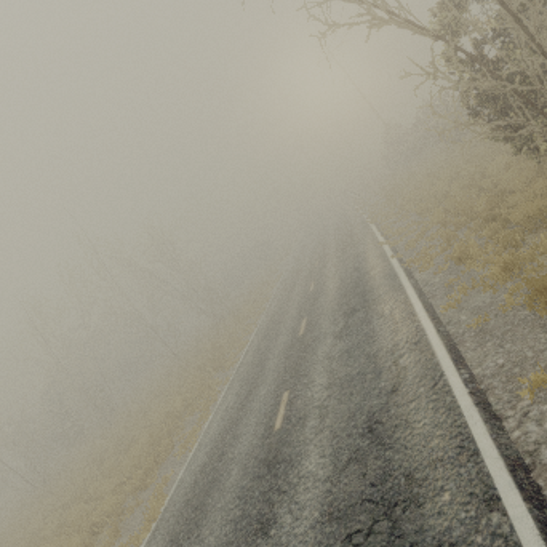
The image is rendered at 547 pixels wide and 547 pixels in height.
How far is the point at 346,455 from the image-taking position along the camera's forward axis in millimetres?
7775

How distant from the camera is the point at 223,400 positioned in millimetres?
16789

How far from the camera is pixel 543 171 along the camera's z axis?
1310 cm

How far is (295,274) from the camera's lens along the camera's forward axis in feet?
104

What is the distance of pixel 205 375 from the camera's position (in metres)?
23.3

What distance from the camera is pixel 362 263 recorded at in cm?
1956

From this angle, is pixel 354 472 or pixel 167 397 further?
pixel 167 397

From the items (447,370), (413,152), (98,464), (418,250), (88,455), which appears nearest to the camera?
(447,370)

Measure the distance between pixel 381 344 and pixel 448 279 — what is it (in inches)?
100

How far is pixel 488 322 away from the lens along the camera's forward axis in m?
8.74

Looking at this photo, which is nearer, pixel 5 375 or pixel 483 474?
pixel 483 474

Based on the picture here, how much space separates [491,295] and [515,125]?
422 cm

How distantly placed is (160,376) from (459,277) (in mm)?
29322

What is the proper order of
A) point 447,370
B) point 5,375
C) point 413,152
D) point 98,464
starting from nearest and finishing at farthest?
point 447,370, point 98,464, point 413,152, point 5,375

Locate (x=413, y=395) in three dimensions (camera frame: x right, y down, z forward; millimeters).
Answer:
(2098, 1800, 7972)

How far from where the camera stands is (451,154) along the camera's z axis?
27.0m

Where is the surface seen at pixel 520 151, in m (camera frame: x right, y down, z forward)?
(5.81, -2.93, 12.08)

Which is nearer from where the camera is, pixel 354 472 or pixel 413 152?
pixel 354 472

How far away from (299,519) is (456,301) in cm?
530

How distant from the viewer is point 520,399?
6.44 meters
